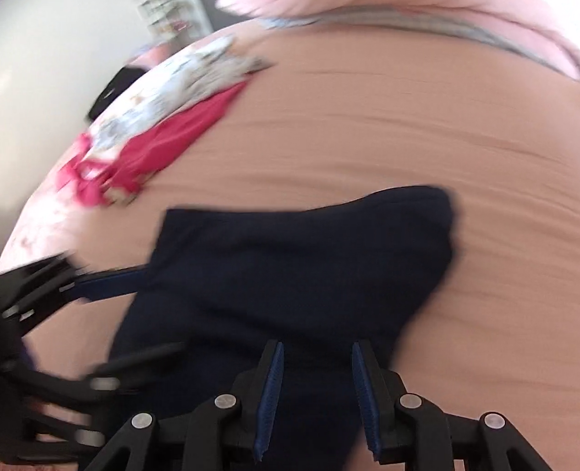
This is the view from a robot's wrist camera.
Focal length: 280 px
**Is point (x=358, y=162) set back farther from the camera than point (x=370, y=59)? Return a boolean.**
false

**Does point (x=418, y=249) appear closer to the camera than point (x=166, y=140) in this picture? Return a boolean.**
true

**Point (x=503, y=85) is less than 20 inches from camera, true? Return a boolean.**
true

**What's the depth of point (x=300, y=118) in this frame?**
11.5 inches

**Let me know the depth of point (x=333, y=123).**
10.6 inches

